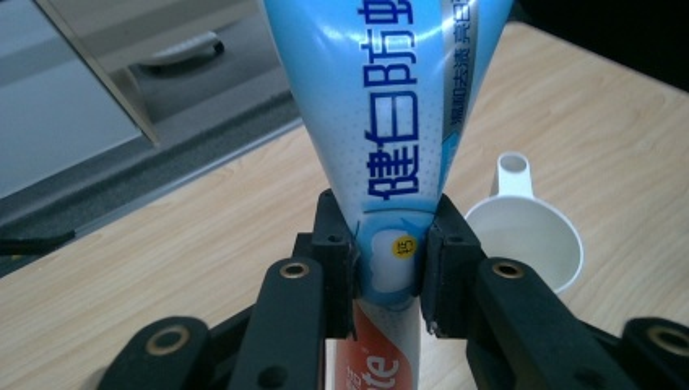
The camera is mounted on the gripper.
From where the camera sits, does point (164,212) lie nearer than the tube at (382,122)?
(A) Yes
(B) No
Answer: B
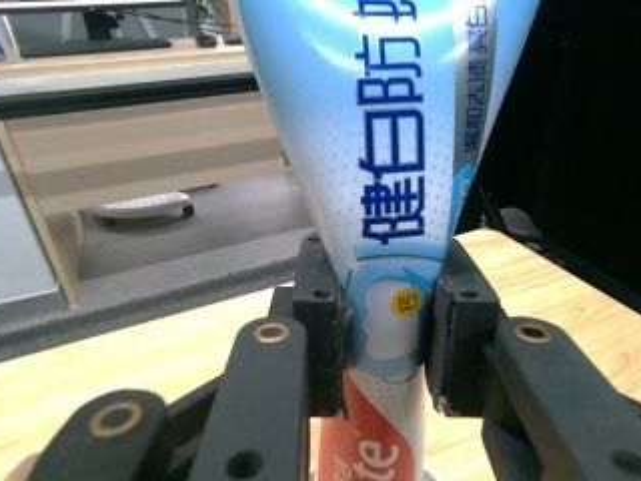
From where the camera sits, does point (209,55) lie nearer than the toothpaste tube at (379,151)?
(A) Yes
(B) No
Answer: B
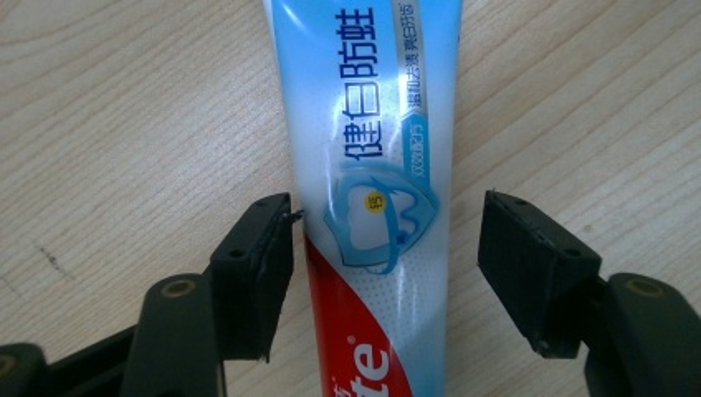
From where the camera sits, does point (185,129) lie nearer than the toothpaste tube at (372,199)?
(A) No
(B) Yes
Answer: A
